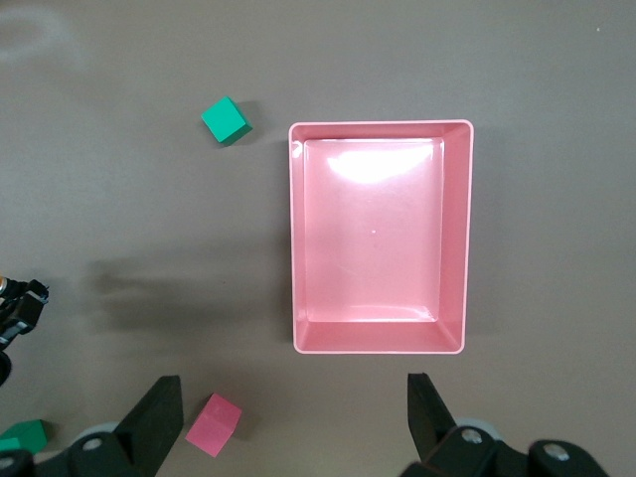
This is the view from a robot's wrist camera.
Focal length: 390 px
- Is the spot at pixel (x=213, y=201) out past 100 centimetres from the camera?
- no
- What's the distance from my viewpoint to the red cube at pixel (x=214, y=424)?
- The red cube at pixel (x=214, y=424) lies at roughly 62.8 centimetres from the camera.
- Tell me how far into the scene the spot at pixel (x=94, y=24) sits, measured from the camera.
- The spot at pixel (x=94, y=24) has a depth from the camera of 59.7 centimetres.
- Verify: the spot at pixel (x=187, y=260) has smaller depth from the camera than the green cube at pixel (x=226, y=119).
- no
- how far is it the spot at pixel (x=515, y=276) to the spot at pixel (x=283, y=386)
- A string stretched from the spot at pixel (x=515, y=276) to the spot at pixel (x=283, y=386) would measure 43.2 centimetres.
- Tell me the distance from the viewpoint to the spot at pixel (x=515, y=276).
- The estimated depth of the spot at pixel (x=515, y=276) from the camera is 62.2 centimetres.
